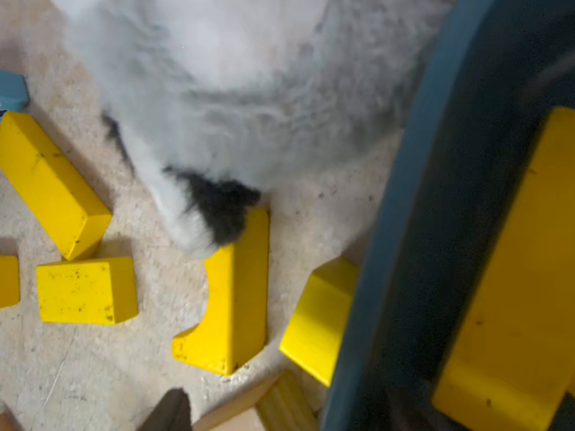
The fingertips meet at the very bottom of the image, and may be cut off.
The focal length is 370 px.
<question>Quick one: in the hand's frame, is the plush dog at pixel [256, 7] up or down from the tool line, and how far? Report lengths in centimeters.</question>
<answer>The gripper should go 8.9 cm up.</answer>
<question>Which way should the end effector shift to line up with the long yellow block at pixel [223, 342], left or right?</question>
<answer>Easy: left.</answer>
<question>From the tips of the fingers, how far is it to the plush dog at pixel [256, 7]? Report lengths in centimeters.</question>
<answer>approx 8.9 cm</answer>
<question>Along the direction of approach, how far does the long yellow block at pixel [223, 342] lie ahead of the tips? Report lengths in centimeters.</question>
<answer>About 3.8 cm along the axis.</answer>
